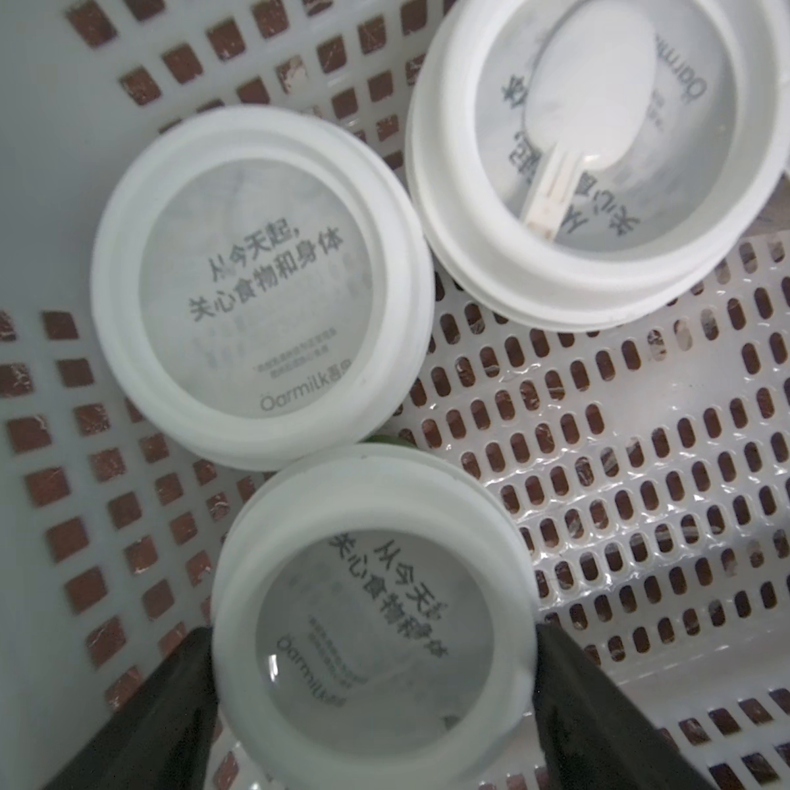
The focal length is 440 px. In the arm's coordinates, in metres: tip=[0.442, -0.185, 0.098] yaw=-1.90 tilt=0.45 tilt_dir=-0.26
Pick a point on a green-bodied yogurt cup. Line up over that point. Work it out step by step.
Green-bodied yogurt cup: pixel (357, 547)
Spot straight below the gripper: (373, 643)
Offset right in the picture ~ -0.003 m
Offset up in the picture ~ 0.022 m
Picture right, in the arm's axes = (cos(yaw), sin(yaw)) = (cos(-1.90), sin(-1.90)) = (-0.323, -0.946)
Picture up, in the arm's axes = (-sin(yaw), cos(yaw)) = (0.946, -0.323)
Move = offset right * picture right + offset up * picture up = -0.003 * (-0.323, -0.946) + 0.022 * (0.946, -0.323) = (0.022, -0.004) m
New position = tip + move = (0.442, -0.185) + (0.022, -0.004) = (0.464, -0.189) m
Length of the move = sqrt(0.022**2 + (-0.004)**2) = 0.022 m
Lined up already (within 0.02 m)? 0.022 >= 0.02, so no
